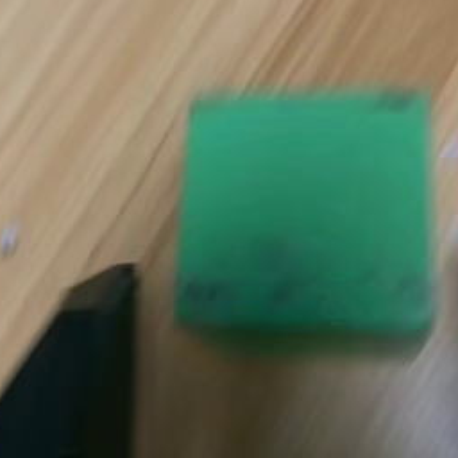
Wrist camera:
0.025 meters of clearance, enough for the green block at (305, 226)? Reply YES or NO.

NO.

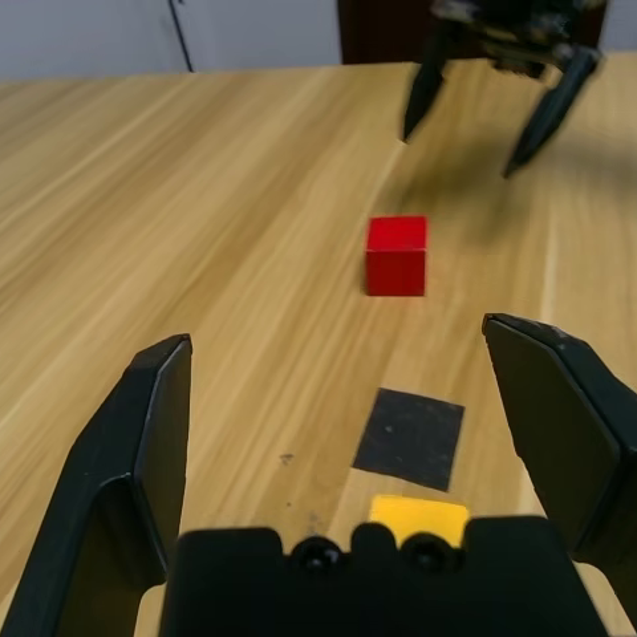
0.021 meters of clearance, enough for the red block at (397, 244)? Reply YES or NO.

NO.

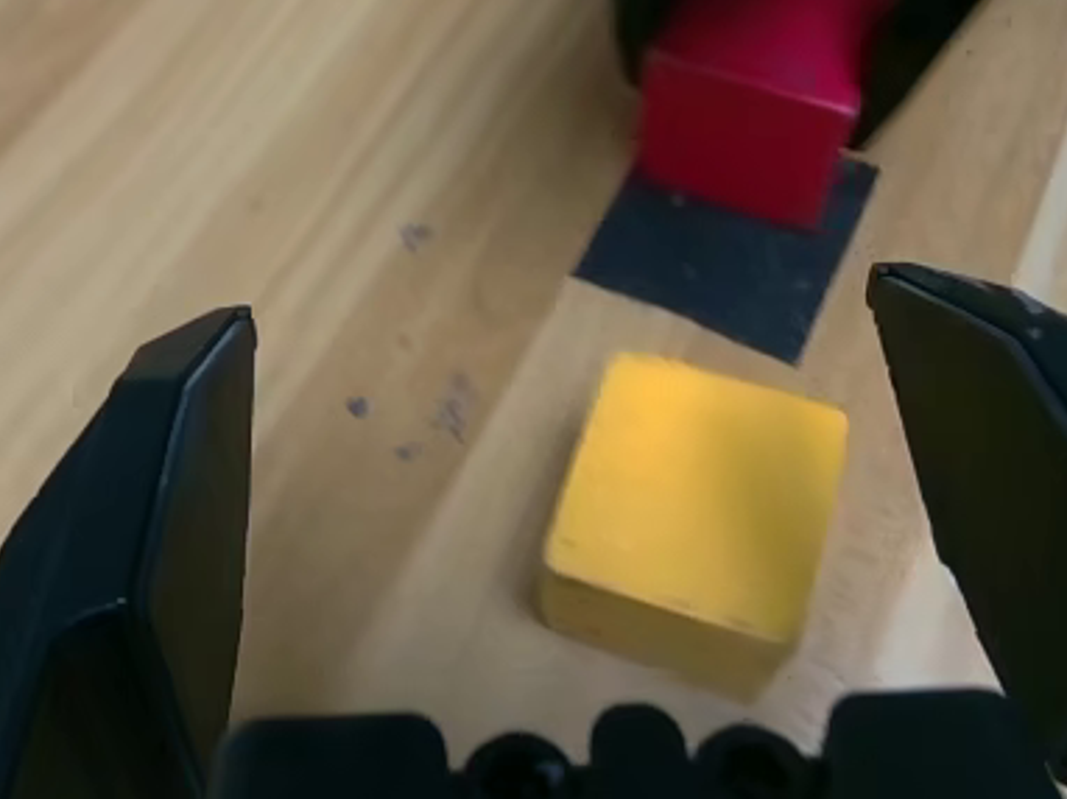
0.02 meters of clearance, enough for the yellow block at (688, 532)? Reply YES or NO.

NO.

